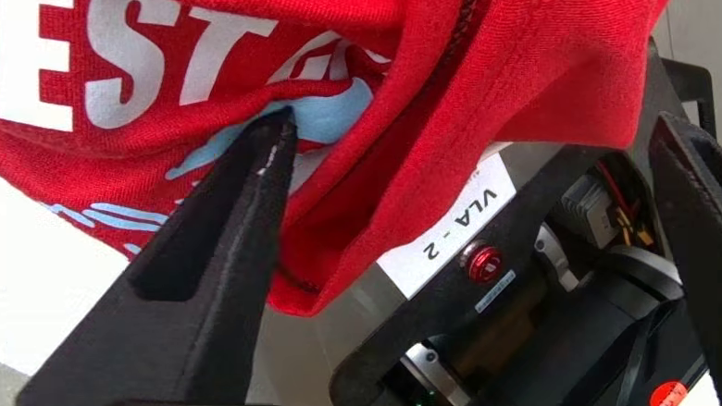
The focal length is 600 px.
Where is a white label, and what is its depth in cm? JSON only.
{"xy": [410, 263], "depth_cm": 36.2}
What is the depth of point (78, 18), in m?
0.086
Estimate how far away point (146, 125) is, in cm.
10.2
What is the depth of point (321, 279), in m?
0.146
